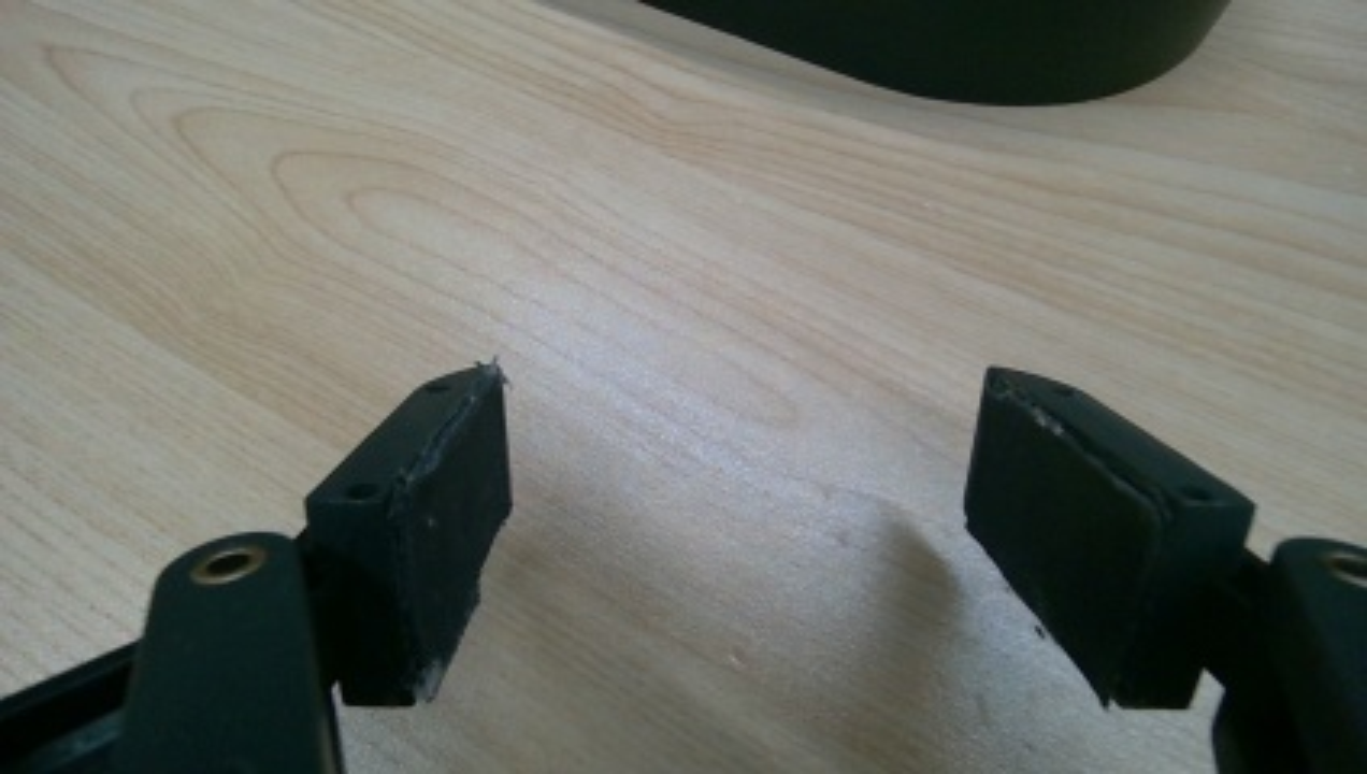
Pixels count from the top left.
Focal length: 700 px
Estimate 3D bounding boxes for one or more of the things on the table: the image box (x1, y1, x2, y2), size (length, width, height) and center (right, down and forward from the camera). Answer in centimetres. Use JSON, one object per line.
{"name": "black plastic object", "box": [300, 364, 513, 706], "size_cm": [4.6, 1.4, 3.6], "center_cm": [-3.3, 1.7, 9.2]}
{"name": "black plastic object", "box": [964, 368, 1254, 710], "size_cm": [4.5, 1.2, 3.8], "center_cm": [5.1, 1.8, 9.3]}

